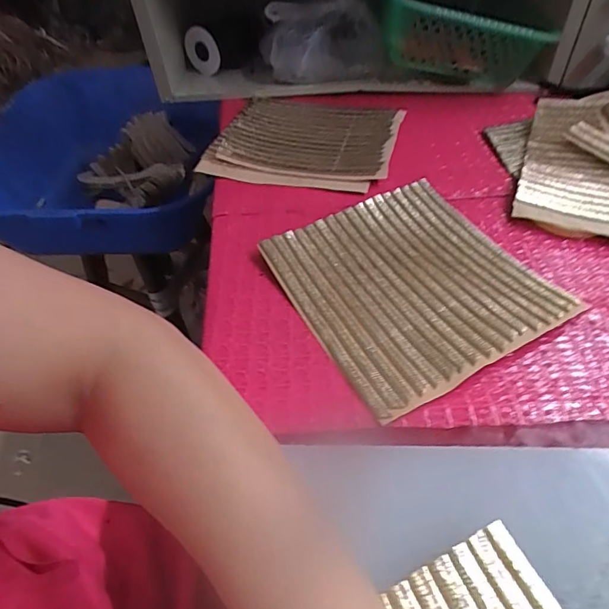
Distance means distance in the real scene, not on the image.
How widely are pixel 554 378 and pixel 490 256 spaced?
0.140 metres

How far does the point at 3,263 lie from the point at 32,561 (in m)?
0.244

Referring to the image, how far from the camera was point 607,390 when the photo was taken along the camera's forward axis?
34.2 centimetres

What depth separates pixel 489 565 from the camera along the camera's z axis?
22.1cm

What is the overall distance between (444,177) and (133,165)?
862 millimetres

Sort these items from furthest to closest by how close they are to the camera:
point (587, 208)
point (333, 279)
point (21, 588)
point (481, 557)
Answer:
point (587, 208), point (333, 279), point (21, 588), point (481, 557)

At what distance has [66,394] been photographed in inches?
7.71

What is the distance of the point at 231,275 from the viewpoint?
43.7cm

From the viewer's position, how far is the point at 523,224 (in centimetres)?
46.6

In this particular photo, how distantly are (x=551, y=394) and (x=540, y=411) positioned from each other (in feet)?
0.063

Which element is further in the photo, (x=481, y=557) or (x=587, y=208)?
(x=587, y=208)

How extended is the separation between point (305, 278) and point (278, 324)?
0.054 metres

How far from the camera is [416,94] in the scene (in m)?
0.681

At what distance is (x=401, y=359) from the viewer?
0.358 metres

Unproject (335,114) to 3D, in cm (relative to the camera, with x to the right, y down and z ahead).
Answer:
(4.3, -26.5, 63.6)

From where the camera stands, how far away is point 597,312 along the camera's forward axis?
388mm

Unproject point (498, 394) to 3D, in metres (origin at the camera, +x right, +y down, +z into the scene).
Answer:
(0.144, 0.067, 0.340)

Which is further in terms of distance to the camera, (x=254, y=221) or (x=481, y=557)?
(x=254, y=221)

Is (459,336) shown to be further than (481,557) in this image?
Yes

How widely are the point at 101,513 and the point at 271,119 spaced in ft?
1.653

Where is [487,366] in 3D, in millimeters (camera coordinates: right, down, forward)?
(141, 48, 352)

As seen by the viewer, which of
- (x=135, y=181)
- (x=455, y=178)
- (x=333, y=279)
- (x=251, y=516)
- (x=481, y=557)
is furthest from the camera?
(x=135, y=181)

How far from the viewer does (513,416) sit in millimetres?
327
